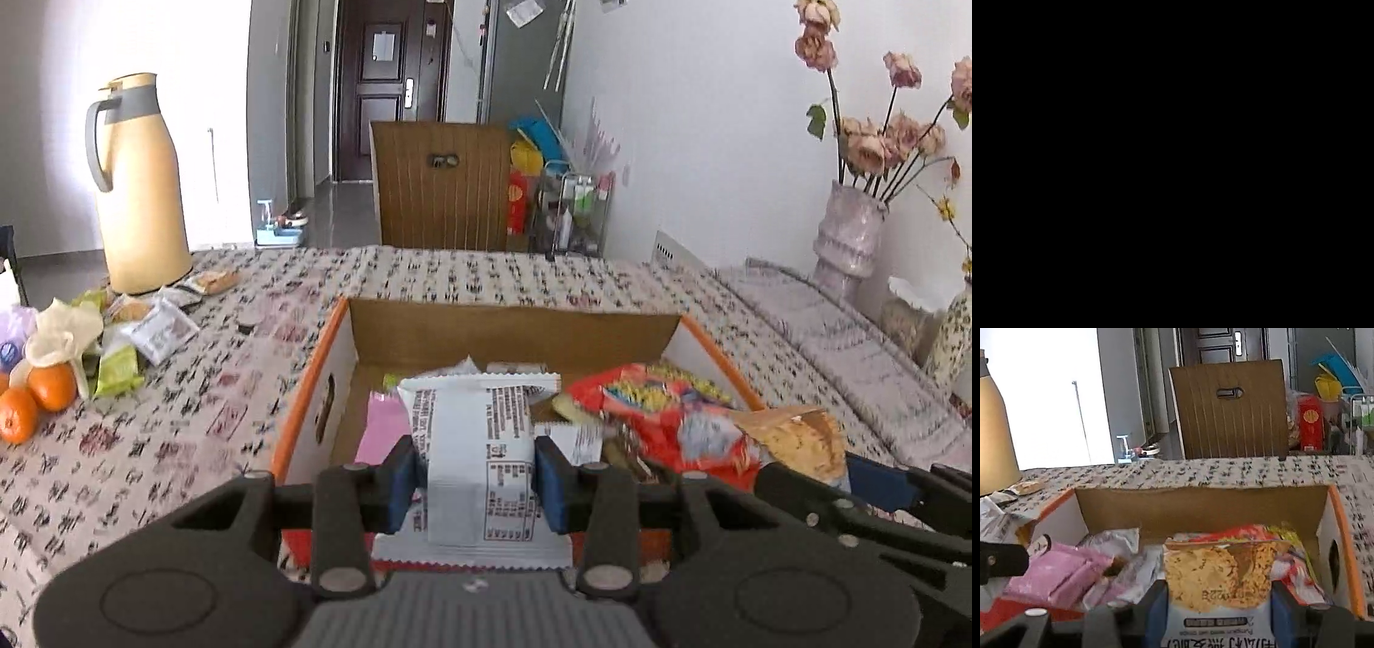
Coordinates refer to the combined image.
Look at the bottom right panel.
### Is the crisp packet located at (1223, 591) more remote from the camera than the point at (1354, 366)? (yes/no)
No

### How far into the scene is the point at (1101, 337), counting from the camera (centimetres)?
274.3 cm or so.

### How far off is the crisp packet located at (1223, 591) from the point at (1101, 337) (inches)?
I'd say 116.1 in.

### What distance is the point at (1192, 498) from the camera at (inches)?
Somewhere near 17.2 in.

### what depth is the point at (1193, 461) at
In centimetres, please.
75.6 cm, roughly.

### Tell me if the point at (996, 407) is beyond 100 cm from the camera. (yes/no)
No

